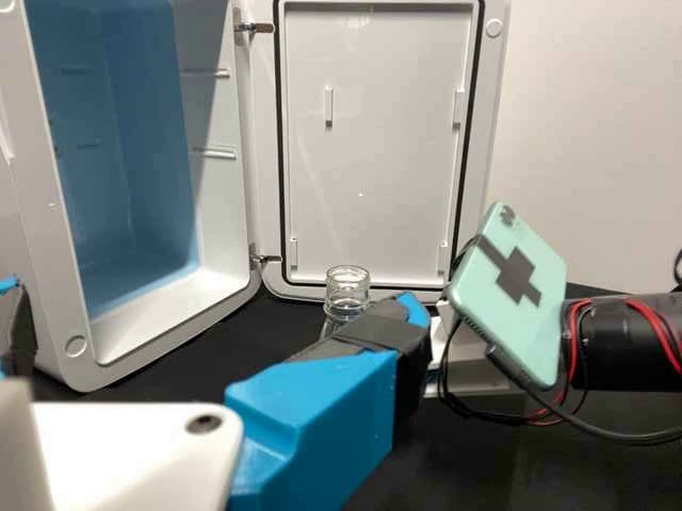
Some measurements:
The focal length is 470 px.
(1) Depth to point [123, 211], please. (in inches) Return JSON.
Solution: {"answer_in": 25.3}
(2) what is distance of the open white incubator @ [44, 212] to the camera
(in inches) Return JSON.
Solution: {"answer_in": 14.3}
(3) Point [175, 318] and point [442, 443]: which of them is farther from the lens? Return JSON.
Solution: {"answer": "point [175, 318]"}
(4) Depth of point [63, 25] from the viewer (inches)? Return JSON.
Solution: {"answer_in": 21.4}
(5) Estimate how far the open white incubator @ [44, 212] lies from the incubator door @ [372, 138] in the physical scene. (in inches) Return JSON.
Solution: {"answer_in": 12.5}
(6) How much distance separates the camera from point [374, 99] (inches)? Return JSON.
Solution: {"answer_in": 19.9}
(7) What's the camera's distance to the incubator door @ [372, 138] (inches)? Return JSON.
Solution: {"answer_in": 20.5}
